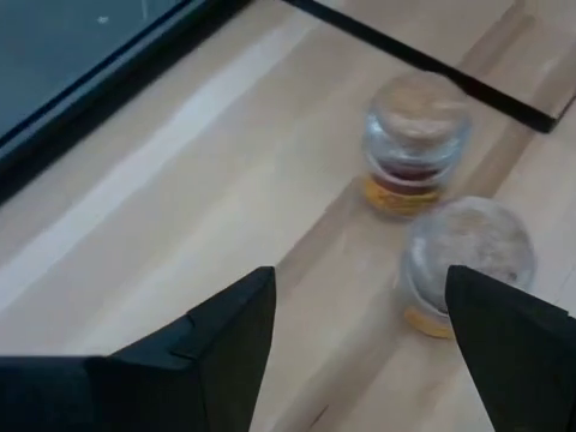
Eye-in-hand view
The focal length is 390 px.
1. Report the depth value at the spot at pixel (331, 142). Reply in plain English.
Around 8.1 inches.
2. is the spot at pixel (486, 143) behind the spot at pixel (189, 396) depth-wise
yes
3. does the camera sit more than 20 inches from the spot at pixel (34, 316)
no
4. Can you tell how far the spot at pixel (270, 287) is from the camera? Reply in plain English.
The camera is 3.8 inches from the spot at pixel (270, 287).
